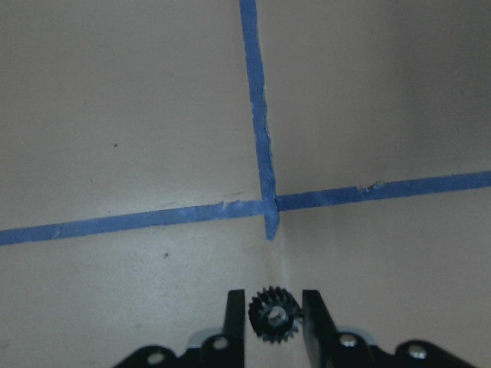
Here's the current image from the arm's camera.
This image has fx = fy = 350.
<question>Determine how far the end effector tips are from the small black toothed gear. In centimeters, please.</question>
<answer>0.8</answer>
